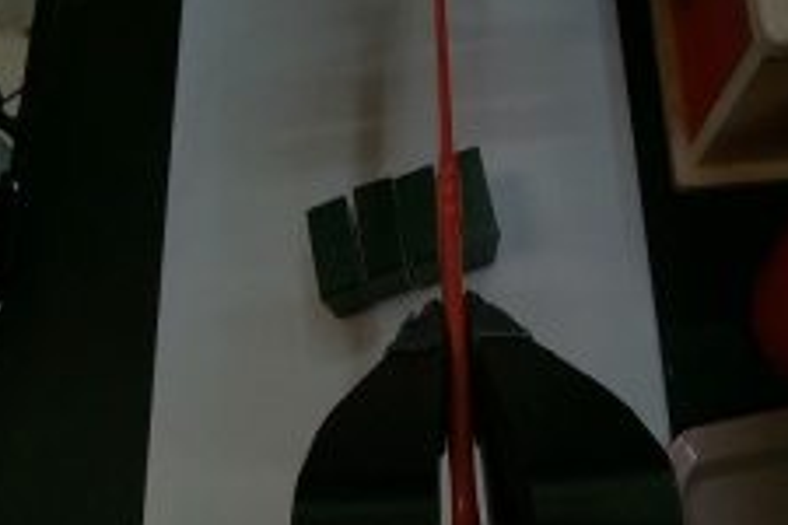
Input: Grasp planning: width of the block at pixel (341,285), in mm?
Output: 20 millimeters
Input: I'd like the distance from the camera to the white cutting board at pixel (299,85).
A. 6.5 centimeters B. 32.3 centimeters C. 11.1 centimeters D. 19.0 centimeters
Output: B
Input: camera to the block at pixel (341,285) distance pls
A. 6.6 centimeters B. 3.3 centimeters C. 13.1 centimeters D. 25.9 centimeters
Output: D
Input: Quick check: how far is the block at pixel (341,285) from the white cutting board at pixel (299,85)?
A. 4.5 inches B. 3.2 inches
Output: A
